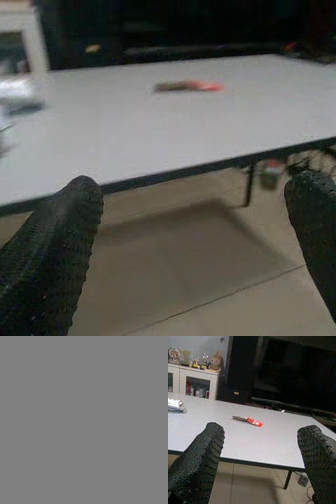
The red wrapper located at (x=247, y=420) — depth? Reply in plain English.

The range from the camera to the red wrapper located at (x=247, y=420) is 75.3 centimetres.

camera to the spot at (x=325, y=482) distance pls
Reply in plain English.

Seen from the camera, the spot at (x=325, y=482) lies at a depth of 6.9 centimetres.

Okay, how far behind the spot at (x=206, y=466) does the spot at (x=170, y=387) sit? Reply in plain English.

The depth gap between the spot at (x=206, y=466) and the farther spot at (x=170, y=387) is 136.8 centimetres.

